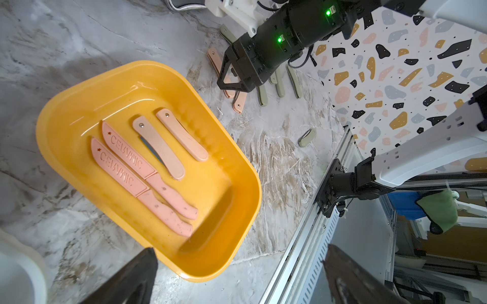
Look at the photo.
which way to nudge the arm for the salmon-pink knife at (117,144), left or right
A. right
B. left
B. left
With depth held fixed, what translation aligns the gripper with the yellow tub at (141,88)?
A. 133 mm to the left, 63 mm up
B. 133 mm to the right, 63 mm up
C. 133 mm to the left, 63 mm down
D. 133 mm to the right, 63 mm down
A. 133 mm to the left, 63 mm up
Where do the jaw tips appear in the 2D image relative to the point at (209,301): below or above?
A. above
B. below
A. above
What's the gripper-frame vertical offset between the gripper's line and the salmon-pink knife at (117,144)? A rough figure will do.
5 mm up
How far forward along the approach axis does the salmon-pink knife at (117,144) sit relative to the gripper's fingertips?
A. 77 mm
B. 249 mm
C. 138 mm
C. 138 mm
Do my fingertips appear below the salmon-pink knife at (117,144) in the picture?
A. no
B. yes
B. yes
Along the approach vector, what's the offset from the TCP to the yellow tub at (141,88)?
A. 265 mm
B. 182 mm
B. 182 mm
